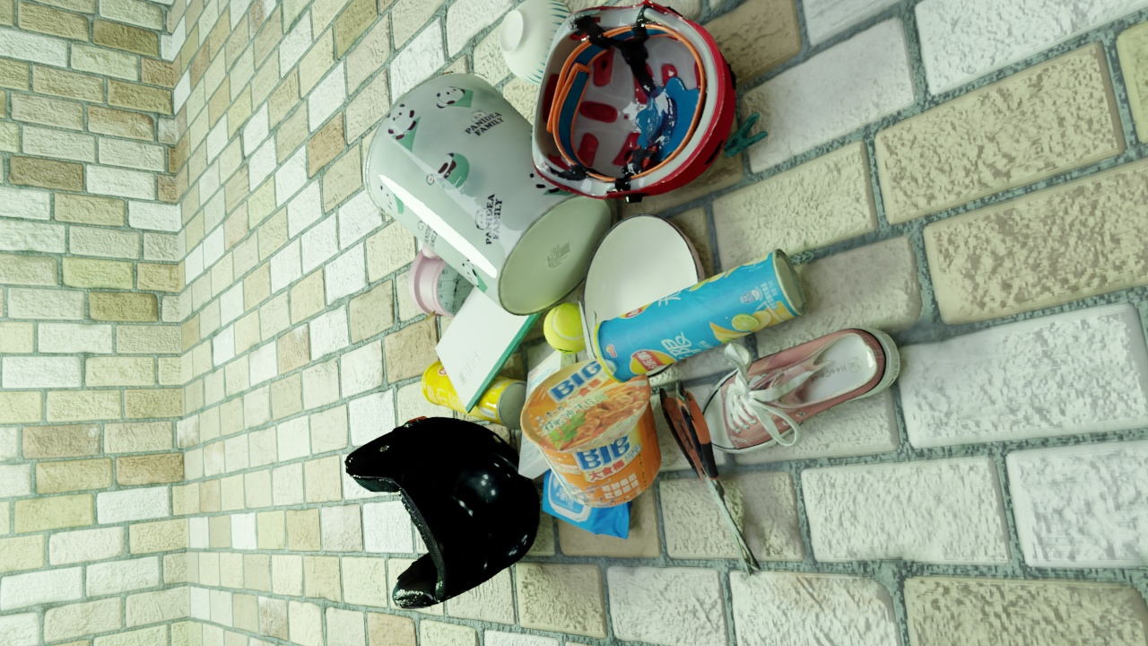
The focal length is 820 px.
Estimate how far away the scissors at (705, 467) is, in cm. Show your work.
Edge pixels: (671, 385), (755, 573)
Real size across the view: about 21.8 cm
Apparent size = sqrt((755 - 671)^2 + (573 - 385)^2) = 206 px
Depth = focal length * real size / apparent size = 820 * 21.8 / 206 = 86.8 cm
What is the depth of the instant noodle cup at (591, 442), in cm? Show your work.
Edge pixels: (592, 359), (592, 506)
Real size across the view: about 16.7 cm
Apparent size = 506 - 359 = 147 px
Depth = focal length * real size / apparent size = 820 * 16.7 / 147 = 93.2 cm
